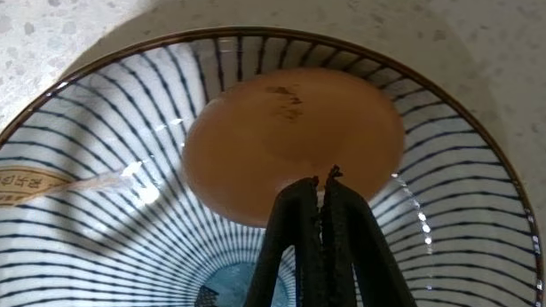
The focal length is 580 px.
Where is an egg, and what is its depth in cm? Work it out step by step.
Position in the image: (293, 141)
Endpoints: (183, 169), (400, 115)
Size in pixels = sqrt((400 - 183)^2 + (169 - 115)^2) = 224 px
Real size: about 5.6 cm
Distance from the camera = focal length * real size / size in pixels = 580 * 5.6 / 224 = 14.5 cm
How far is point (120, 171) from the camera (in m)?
0.181
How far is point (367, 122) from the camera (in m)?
0.140
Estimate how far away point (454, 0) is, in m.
0.172
